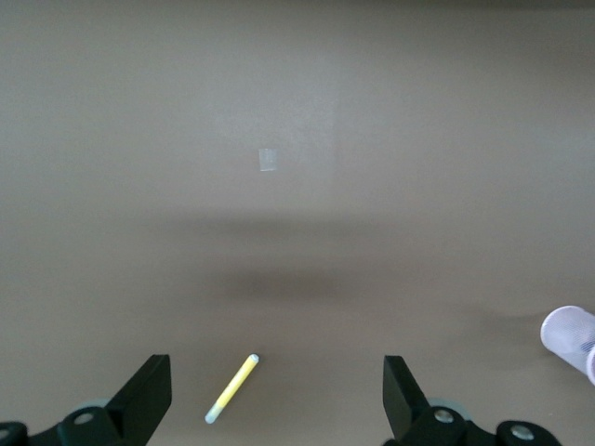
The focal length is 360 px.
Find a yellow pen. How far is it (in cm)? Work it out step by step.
Location: (230, 389)
Edge pixels: (206, 422), (257, 355)
Apparent size = sqrt((257 - 206)^2 + (422 - 355)^2) = 84 px
Real size: about 13.6 cm
Depth = focal length * real size / apparent size = 360 * 13.6 / 84 = 58.3 cm
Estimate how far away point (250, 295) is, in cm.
53.7
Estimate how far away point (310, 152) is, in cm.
50.6
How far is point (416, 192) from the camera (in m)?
0.521
